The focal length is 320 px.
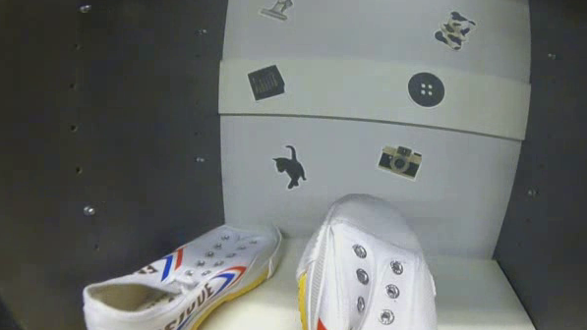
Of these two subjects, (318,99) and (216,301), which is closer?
(216,301)

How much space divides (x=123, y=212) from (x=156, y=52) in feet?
0.51

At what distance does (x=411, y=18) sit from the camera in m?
0.30

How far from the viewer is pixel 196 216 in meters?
0.33

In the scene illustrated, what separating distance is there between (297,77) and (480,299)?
31.6cm

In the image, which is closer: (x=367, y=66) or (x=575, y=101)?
(x=575, y=101)

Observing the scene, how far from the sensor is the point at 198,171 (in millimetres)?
334

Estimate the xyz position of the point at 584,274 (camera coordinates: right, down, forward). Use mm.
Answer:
(201, 76, 142)

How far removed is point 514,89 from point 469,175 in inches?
4.83

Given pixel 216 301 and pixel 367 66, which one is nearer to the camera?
pixel 216 301

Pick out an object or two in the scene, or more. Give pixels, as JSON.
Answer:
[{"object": "held shoe", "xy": [367, 288]}]

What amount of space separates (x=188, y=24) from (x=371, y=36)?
0.18m

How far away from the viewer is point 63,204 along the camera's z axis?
0.552 feet

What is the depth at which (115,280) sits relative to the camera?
19.2 cm

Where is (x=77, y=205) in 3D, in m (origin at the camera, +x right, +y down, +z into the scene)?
(-0.147, 0.022, 0.180)

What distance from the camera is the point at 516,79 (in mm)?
275

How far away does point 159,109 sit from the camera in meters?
0.27

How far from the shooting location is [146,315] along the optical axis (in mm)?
144
